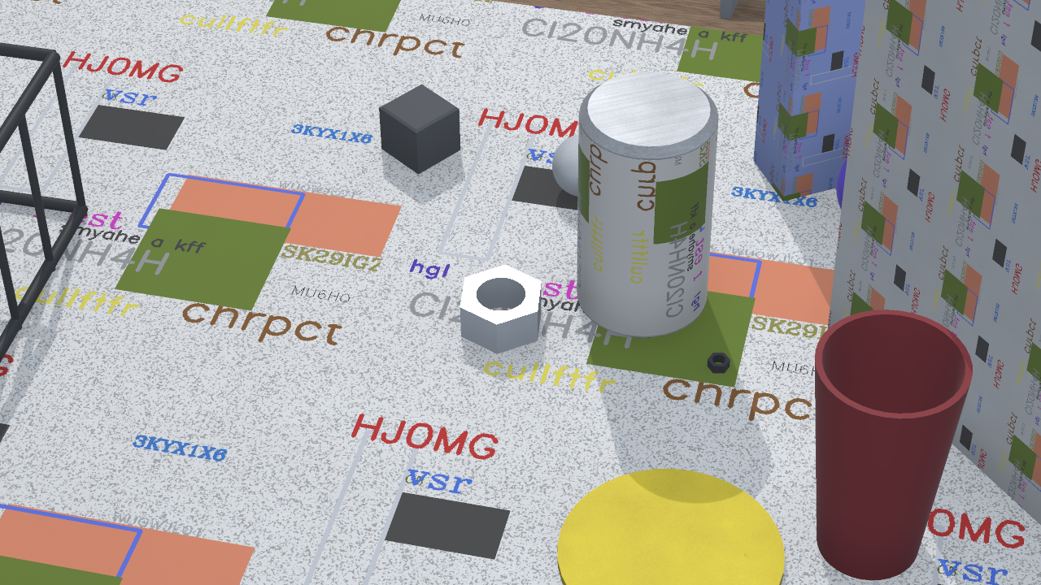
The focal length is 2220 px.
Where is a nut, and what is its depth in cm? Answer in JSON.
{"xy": [498, 295], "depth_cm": 112.2}
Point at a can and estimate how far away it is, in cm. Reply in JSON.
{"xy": [645, 203], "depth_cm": 104.7}
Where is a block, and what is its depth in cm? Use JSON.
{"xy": [420, 128], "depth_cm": 118.8}
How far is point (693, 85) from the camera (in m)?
1.063
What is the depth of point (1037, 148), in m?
0.914
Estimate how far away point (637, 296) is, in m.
1.087
